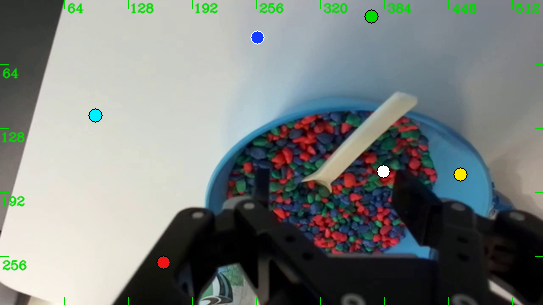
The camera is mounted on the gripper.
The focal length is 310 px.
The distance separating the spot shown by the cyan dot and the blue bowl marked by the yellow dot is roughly 0.26 m.
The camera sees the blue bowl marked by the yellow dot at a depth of 0.19 m.
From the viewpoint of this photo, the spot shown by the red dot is 0.09 m away.
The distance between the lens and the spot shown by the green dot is 0.19 m.
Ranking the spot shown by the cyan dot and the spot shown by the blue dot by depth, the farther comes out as the spot shown by the cyan dot.
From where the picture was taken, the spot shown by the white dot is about 0.21 m away.
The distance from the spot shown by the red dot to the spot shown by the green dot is 0.17 m.
